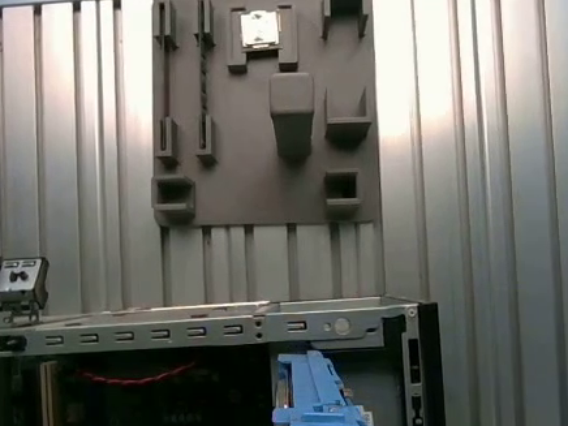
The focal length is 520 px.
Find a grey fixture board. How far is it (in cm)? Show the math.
Location: (252, 65)
Endpoints: (154, 107), (374, 101)
Apparent size = √((374 − 154)² + (107 − 101)²) = 220 px
Actual size ≈ 20.1 cm
Depth = focal length × actual size ÷ apparent size = 520 × 20.1 ÷ 220 = 47.5 cm
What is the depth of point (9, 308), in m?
0.361
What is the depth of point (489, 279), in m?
0.467
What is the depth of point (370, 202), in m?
0.472
